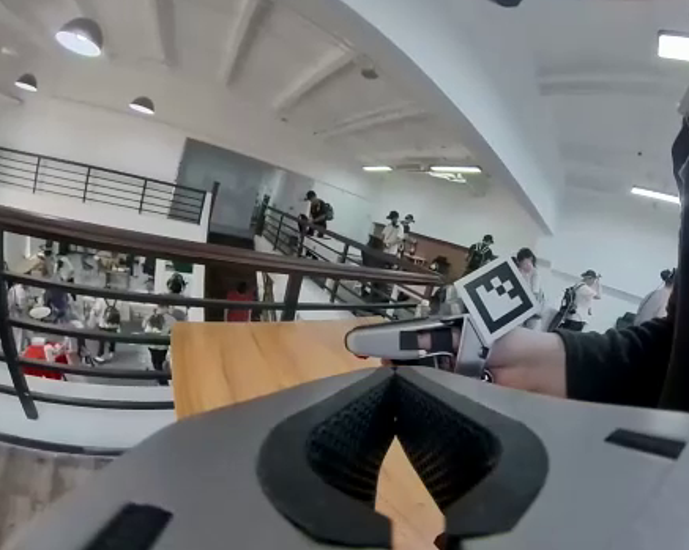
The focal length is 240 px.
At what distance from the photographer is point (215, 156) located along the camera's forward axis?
515.3 centimetres

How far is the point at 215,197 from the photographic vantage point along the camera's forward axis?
5006 mm

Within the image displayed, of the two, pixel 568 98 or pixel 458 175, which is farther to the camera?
pixel 458 175

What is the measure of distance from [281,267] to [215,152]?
5.779m

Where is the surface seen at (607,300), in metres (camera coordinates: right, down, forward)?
(4.476, 0.579, 2.594)

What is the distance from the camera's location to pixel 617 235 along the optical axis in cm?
243.9

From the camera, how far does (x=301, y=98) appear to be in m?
4.344

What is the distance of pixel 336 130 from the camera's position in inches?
200.82

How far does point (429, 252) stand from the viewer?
5.640 m

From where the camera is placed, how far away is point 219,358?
687 millimetres

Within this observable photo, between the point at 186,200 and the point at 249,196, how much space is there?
1534mm

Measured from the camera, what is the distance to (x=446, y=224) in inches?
203.96

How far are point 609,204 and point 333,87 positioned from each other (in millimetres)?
5581

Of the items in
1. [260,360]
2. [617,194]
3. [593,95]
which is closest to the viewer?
[260,360]

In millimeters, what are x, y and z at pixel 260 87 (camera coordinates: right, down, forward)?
(-2039, -4023, 4382)

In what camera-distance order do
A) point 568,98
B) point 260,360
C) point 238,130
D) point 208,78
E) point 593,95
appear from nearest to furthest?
point 260,360 → point 593,95 → point 568,98 → point 208,78 → point 238,130

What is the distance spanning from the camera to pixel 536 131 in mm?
1826

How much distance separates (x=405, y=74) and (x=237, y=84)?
538.5 centimetres

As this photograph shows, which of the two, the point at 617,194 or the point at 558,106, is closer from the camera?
the point at 558,106

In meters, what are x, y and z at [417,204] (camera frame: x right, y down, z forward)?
(1.860, -1.867, 5.843)

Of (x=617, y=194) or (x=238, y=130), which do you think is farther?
(x=238, y=130)

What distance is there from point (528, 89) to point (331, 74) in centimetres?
308.7

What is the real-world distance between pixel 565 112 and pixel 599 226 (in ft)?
7.843
